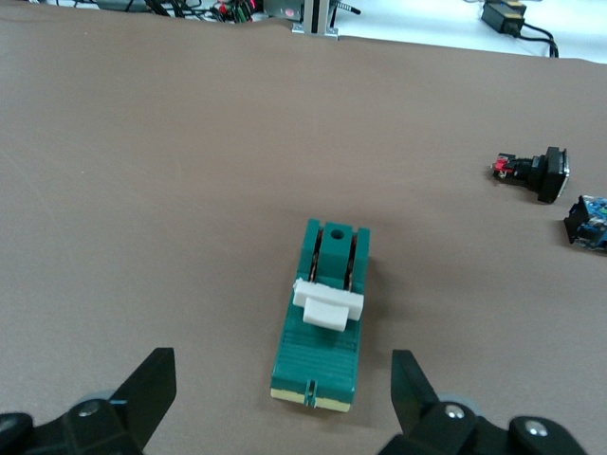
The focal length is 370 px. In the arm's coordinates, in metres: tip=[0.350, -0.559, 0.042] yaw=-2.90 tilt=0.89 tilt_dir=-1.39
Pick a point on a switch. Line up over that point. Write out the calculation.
Switch: at (321, 332)
Where the gripper would land: (281, 413)
Error right in the image ≈ 0.021 m
Error up in the image ≈ 0.033 m
Image right, in the arm's axes = (cos(yaw), sin(yaw)) = (cos(-2.90), sin(-2.90)) = (-0.971, -0.239)
Image up, in the arm's axes = (-sin(yaw), cos(yaw)) = (0.239, -0.971)
Move = error right × image right + error up × image up = 0.021 × (-0.971, -0.239) + 0.033 × (0.239, -0.971) = (-0.013, -0.037) m
Goal = tip + move = (0.350, -0.559) + (-0.013, -0.037) = (0.337, -0.596) m
Length of the move = √((-0.013)² + (-0.037)²) = 0.039 m
Lined up to begin with (within 0.02 m)? 0.039 ≥ 0.02, so no
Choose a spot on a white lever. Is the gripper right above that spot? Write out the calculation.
White lever: at (328, 304)
Where the gripper would land: (281, 413)
Error right in the image ≈ 0.023 m
Error up in the image ≈ 0.040 m
Image right, in the arm's axes = (cos(yaw), sin(yaw)) = (cos(-2.90), sin(-2.90)) = (-0.971, -0.239)
Image up, in the arm's axes = (-sin(yaw), cos(yaw)) = (0.239, -0.971)
Move = error right × image right + error up × image up = 0.023 × (-0.971, -0.239) + 0.040 × (0.239, -0.971) = (-0.013, -0.044) m
Goal = tip + move = (0.350, -0.559) + (-0.013, -0.044) = (0.337, -0.603) m
Length of the move = √((-0.013)² + (-0.044)²) = 0.046 m
Lined up (within 0.02 m)? 0.046 ≥ 0.02, so no
